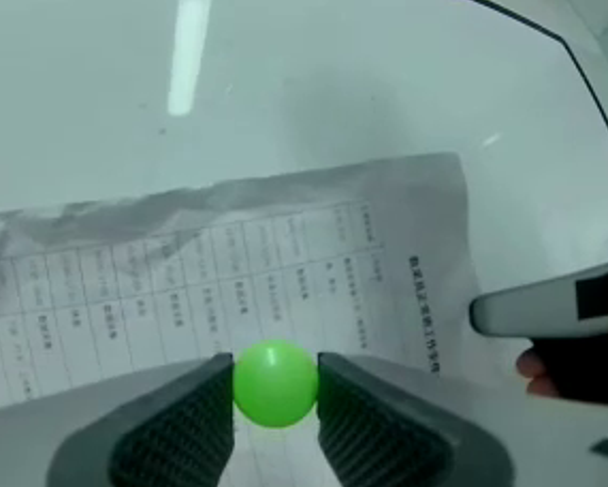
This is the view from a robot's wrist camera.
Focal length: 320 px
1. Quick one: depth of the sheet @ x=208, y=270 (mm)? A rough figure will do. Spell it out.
One hundred eighty-one millimetres
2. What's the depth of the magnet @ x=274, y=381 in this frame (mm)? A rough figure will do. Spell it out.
One hundred eight millimetres
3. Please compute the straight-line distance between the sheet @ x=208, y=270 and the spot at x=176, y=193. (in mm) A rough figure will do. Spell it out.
Fifty-one millimetres
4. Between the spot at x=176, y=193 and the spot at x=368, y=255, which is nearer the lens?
The spot at x=176, y=193
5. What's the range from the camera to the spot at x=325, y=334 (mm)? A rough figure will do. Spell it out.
One hundred ninety-seven millimetres
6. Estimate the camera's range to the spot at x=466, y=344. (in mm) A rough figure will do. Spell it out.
Two hundred thirty-three millimetres
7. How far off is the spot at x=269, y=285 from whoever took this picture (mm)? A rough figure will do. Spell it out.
One hundred ninety-two millimetres
